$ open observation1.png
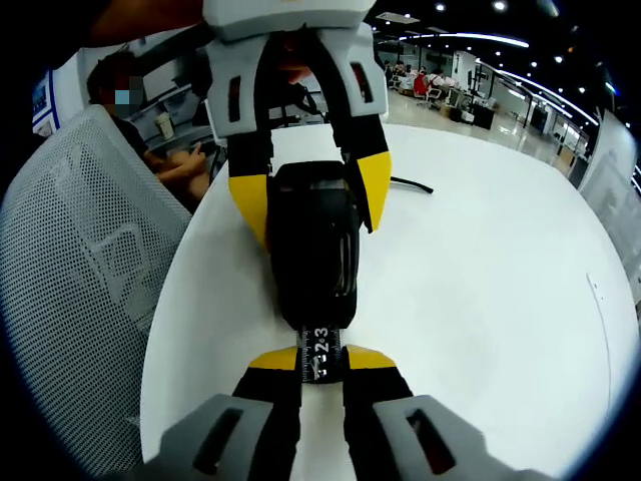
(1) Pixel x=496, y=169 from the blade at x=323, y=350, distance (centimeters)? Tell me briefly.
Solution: That's roughly 44.4 cm.
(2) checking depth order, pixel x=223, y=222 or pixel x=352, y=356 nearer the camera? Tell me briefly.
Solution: Pixel x=352, y=356.
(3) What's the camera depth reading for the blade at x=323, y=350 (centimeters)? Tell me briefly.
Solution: The depth is 10.8 cm.
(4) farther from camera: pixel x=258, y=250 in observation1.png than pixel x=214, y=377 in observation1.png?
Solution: Yes.
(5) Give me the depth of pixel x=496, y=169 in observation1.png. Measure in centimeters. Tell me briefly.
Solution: Depth: 29.6 cm.
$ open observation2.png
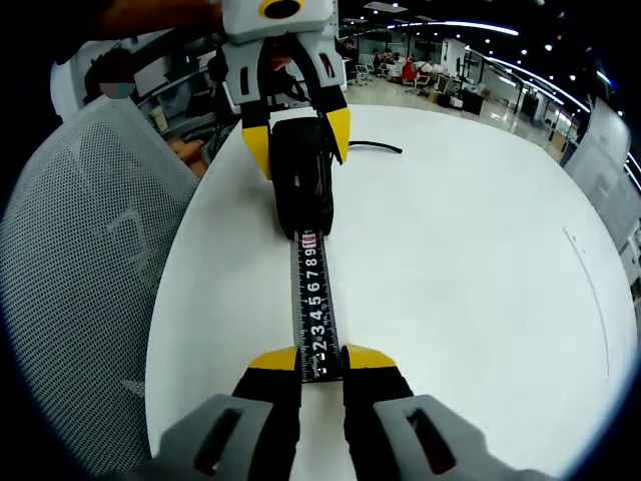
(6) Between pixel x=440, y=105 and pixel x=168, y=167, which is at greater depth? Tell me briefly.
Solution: I think pixel x=440, y=105.
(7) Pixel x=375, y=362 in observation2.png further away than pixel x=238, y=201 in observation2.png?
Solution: No.
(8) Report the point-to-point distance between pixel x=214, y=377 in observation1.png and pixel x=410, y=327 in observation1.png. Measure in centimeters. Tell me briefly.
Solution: About 14.1 cm, straight-line.
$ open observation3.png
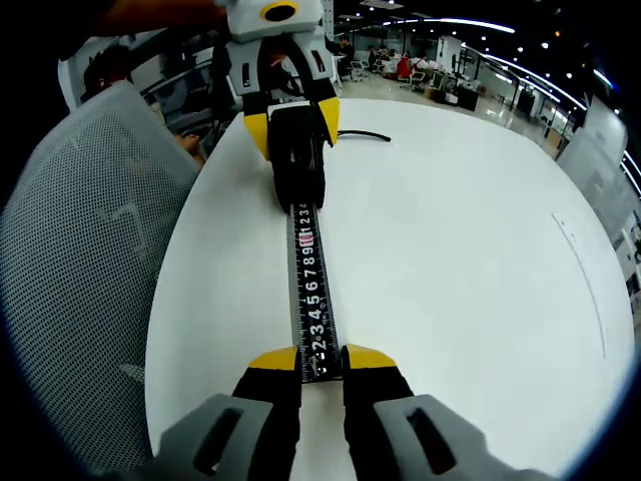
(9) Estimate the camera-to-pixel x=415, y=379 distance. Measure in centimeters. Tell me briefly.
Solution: 11.2 cm from the camera.
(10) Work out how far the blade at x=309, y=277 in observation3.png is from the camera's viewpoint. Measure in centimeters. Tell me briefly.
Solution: I'd estimate 14.4 cm.
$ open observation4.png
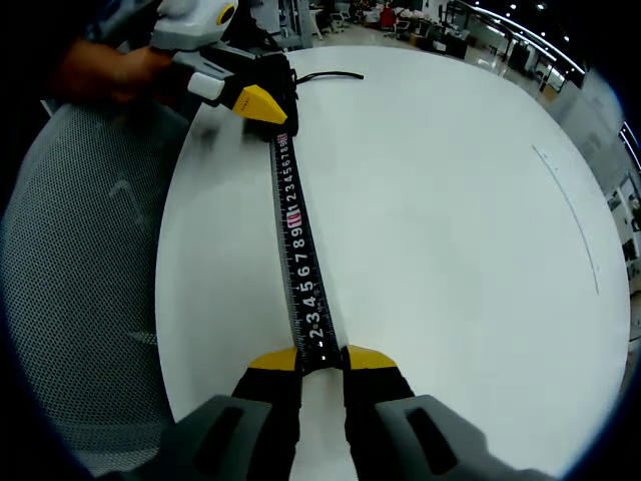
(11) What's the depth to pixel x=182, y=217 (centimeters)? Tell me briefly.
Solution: 17.6 cm from the camera.
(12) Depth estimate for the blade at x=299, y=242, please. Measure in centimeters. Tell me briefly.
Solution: Estimated at 14.2 cm.
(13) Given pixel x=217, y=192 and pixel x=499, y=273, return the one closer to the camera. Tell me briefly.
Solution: It looks like pixel x=499, y=273 is nearer.
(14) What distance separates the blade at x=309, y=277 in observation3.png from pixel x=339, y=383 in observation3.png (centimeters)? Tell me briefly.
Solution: 7.3 cm
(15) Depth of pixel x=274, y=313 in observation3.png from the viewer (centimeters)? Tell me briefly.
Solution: Depth: 14.2 cm.
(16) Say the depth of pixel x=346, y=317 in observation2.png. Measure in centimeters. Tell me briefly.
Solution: Around 14.0 cm.
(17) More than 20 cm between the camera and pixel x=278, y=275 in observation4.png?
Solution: No.
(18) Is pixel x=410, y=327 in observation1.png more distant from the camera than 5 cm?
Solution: Yes.
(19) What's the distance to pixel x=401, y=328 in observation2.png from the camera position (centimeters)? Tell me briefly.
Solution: Roughly 13.3 cm.
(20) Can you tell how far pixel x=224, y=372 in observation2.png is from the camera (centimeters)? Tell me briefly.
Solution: I'd say 11.5 cm.
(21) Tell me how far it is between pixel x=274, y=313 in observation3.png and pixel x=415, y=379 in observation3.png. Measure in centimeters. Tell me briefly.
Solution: ~10.8 cm
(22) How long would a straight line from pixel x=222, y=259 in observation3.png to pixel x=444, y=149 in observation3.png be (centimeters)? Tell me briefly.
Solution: Around 36.1 cm.
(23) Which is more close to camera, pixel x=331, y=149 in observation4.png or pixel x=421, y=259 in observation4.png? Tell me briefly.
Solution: Closer: pixel x=421, y=259 in observation4.png
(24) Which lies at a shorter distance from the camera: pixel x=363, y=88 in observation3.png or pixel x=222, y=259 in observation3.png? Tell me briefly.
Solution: Going with pixel x=222, y=259 in observation3.png.
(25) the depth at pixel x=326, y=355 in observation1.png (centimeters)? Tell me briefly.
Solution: The depth is 10.7 cm.
